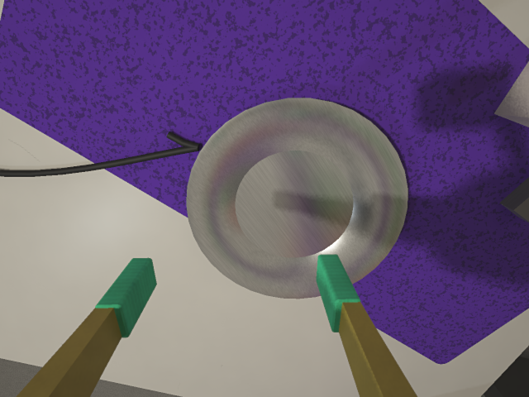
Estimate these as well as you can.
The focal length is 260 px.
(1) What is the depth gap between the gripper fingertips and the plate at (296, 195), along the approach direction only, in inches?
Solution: In the gripper's forward direction, the gap from the tips to the plate measures 4.1 inches.
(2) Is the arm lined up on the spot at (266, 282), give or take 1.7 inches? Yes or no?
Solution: no
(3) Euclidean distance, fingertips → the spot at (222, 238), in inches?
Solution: The distance from the fingertips to the spot at (222, 238) is 4.5 inches.
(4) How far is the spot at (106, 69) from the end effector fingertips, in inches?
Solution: From the fingertips, the distance to the spot at (106, 69) comes to 6.8 inches.
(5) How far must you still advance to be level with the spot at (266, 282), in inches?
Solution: The forward distance from the fingertips along the tool axis to the spot at (266, 282) is 3.9 inches.
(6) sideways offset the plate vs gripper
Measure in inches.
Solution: To line the gripper up with the plate, it needs to move 1.5 inches to the right.
